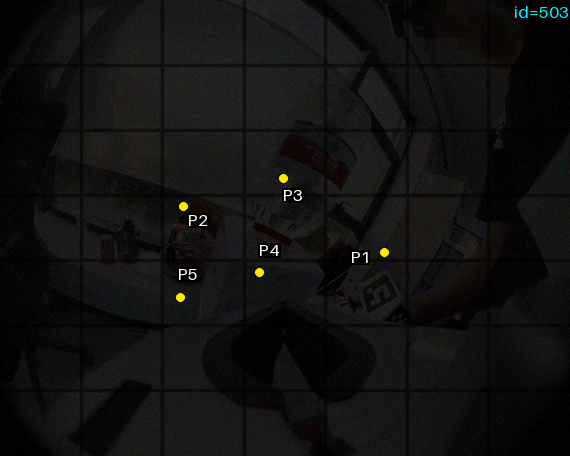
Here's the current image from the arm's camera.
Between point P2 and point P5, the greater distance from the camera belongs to point P2.
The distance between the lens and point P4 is 299 mm.
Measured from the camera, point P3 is 320 mm away.
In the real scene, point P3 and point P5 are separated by 706 mm, point to point.
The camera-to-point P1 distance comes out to 1147 mm.
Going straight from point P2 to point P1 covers 1632 mm.
